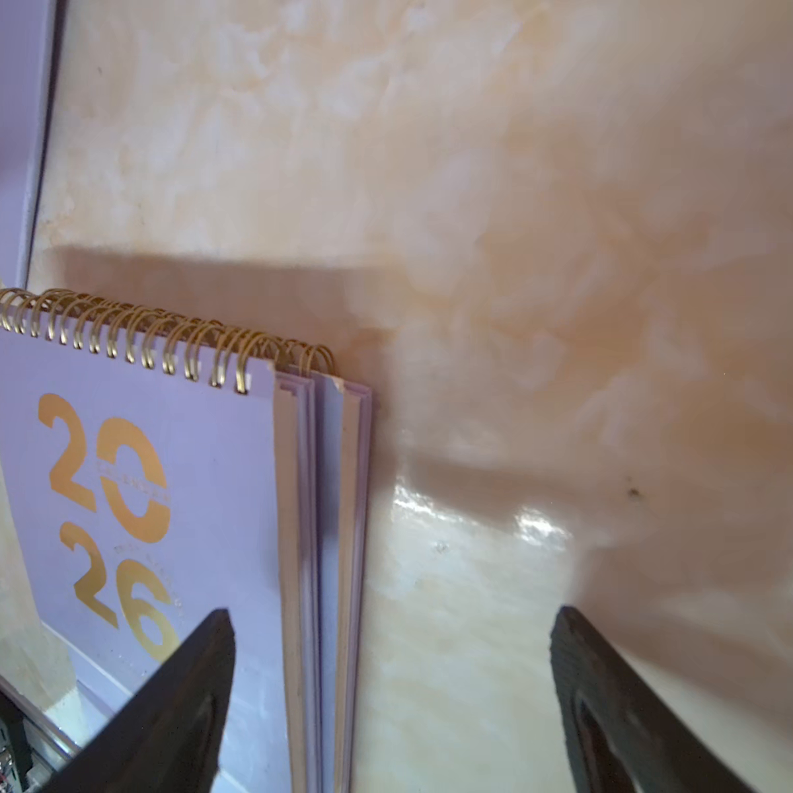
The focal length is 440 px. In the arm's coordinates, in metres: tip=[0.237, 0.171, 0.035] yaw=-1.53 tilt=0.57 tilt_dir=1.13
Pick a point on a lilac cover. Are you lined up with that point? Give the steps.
Lilac cover: pixel (207, 427)
Where the gripper would land: (440, 569)
Offset right in the picture ≈ -0.050 m
Offset up in the picture ≈ 0.037 m
Picture right, in the arm's axes = (cos(yaw), sin(yaw)) = (cos(-1.53), sin(-1.53)) = (0.041, -0.999)
Picture up, in the arm's axes = (-sin(yaw), cos(yaw)) = (0.999, 0.041)
Move = offset right · picture right + offset up · picture up = -0.050 · (0.041, -0.999) + 0.037 · (0.999, 0.041) = (0.035, 0.051) m
Target = tip + move = (0.237, 0.171) + (0.035, 0.051) = (0.272, 0.222) m
Distance to move = √(0.035² + 0.051²) = 0.062 m
Lined up (within 0.02 m)? 0.062 ≥ 0.02, so no
